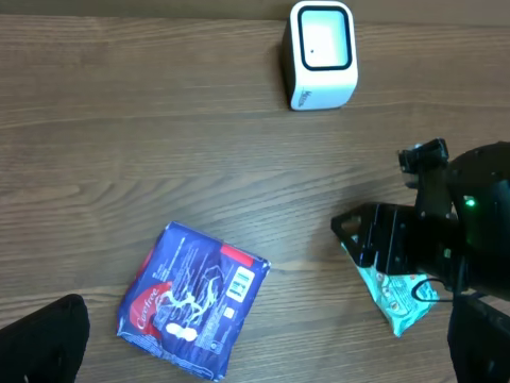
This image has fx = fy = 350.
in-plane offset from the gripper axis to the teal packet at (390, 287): 6 inches right, then 8 inches down
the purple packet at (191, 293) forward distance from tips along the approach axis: 8 inches
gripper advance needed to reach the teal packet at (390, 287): 10 inches
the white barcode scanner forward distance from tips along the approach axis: 17 inches
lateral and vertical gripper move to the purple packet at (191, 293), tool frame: 3 inches left, then 7 inches down
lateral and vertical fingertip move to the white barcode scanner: 3 inches right, then 2 inches up
